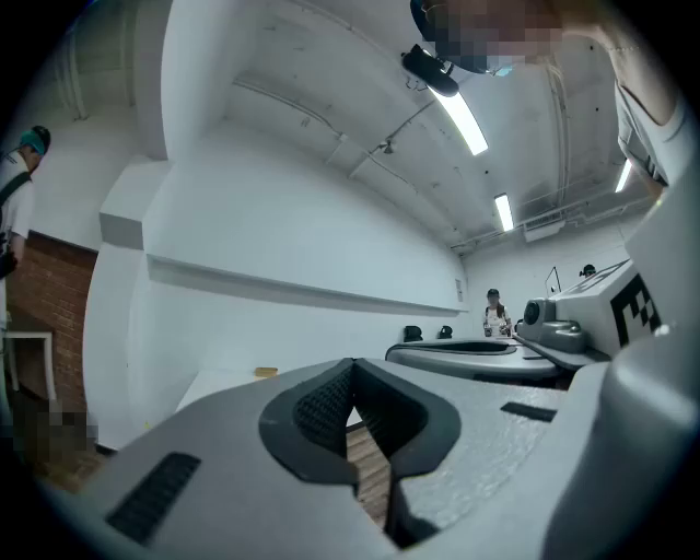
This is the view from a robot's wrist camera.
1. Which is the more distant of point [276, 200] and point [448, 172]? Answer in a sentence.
Comparing how far point [276, 200] and point [448, 172] are from the camera, the farther is point [448, 172].
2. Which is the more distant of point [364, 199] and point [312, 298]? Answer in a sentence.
Comparing how far point [364, 199] and point [312, 298] are from the camera, the farther is point [364, 199].
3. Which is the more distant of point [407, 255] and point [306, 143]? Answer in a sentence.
Comparing how far point [407, 255] and point [306, 143] are from the camera, the farther is point [407, 255].
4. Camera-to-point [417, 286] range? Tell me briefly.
The depth at point [417, 286] is 240 cm.
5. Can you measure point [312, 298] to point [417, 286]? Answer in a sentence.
Point [417, 286] lies at a distance from point [312, 298] of about 163 cm.
